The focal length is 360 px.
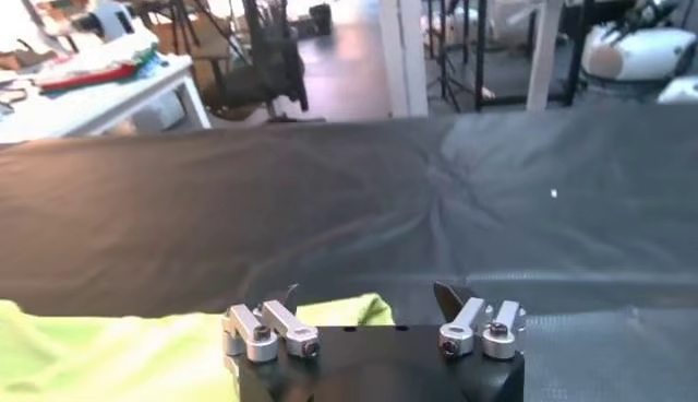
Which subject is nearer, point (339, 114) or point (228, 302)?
point (228, 302)

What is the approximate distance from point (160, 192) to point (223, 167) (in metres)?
0.08

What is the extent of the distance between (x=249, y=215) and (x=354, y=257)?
13.8cm

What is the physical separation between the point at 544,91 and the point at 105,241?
1.35m

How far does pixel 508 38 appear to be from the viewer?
119.87 inches

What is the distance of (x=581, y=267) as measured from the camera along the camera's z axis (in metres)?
0.26

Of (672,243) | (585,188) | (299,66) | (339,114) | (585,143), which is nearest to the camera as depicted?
(672,243)

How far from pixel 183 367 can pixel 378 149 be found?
312 mm

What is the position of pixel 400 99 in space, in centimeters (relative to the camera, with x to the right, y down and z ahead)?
(15.6, -33.3, 111.9)

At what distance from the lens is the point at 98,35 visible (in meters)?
2.36

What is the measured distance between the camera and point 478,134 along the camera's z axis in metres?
0.43

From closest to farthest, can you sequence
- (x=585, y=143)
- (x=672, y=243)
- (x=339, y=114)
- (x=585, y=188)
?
(x=672, y=243), (x=585, y=188), (x=585, y=143), (x=339, y=114)

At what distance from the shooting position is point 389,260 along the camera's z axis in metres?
0.30

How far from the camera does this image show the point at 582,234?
288 mm

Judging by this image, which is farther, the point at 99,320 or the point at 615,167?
the point at 615,167

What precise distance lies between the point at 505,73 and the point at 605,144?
251.4cm

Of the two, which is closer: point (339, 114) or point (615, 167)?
point (615, 167)

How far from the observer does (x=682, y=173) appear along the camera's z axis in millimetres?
321

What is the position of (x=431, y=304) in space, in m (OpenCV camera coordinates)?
(0.059, 0.070, 0.261)

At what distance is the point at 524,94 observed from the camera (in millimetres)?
2272

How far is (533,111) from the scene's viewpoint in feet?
1.50

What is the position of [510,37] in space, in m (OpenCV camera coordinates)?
(1.363, -1.437, 3.032)

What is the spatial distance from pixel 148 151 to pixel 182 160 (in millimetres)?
89
